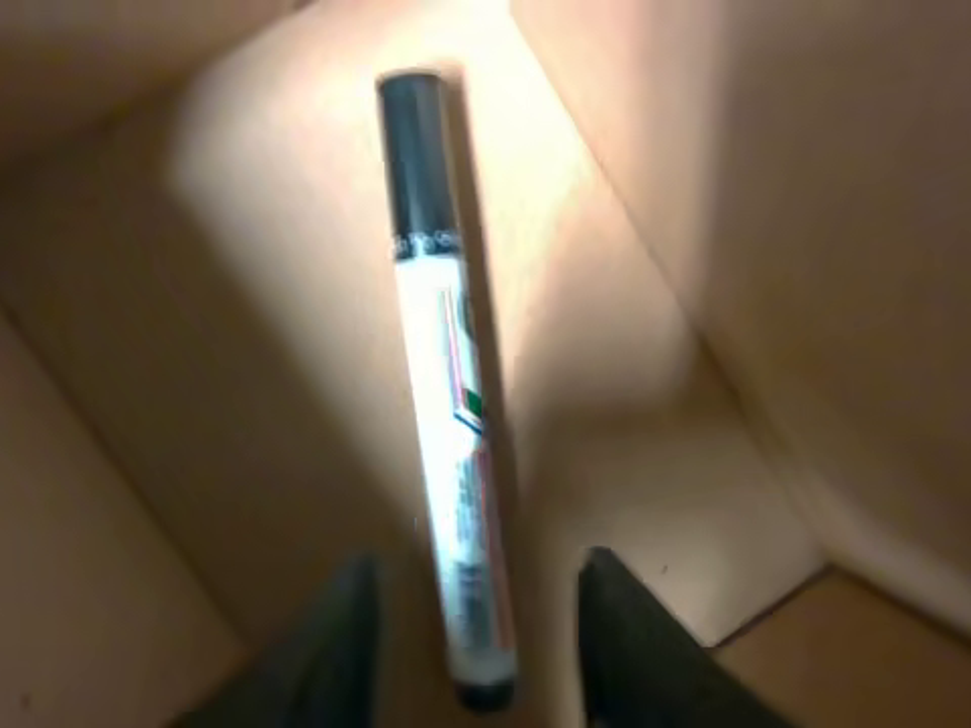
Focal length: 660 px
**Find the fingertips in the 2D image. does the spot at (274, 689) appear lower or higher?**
Lower

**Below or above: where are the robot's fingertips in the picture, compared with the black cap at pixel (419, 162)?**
Below

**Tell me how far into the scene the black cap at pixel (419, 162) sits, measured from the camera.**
12.6 centimeters

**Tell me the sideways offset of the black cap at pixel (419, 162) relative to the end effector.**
Left 1.1 centimeters

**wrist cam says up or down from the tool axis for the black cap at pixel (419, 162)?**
Up

